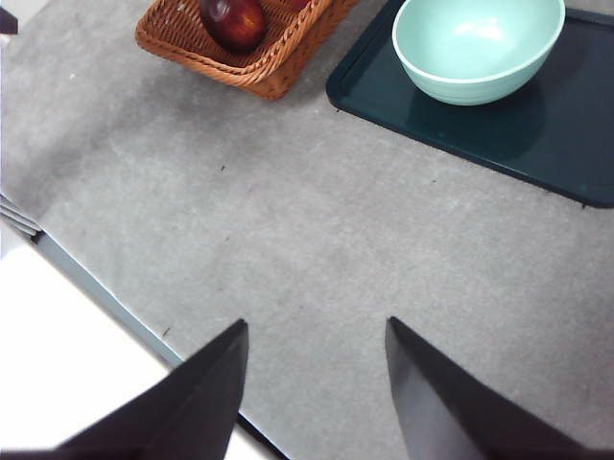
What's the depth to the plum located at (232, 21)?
about 422mm

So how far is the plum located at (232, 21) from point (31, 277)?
about 320mm

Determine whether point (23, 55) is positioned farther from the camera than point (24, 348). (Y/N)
Y

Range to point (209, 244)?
about 381mm

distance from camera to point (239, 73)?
about 372mm

